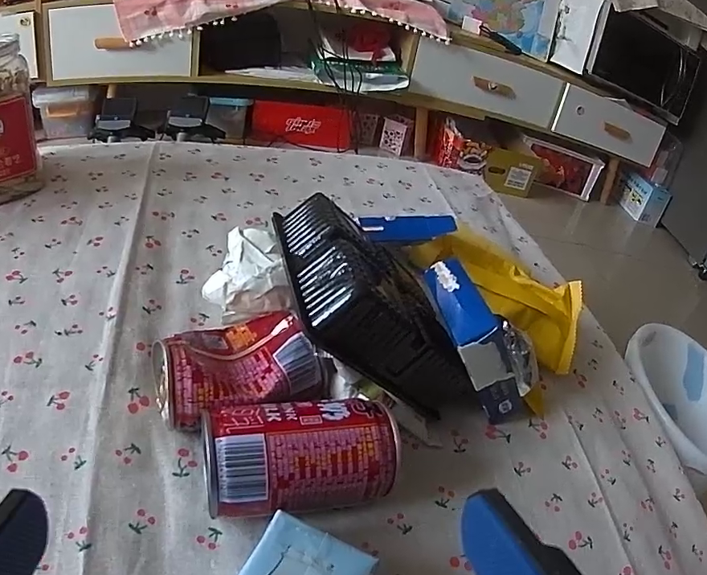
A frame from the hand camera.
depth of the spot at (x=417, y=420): 267 mm
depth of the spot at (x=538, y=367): 349 mm
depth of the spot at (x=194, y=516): 207 mm
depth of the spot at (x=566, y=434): 304 mm
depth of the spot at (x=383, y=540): 221 mm
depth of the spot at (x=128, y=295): 304 mm
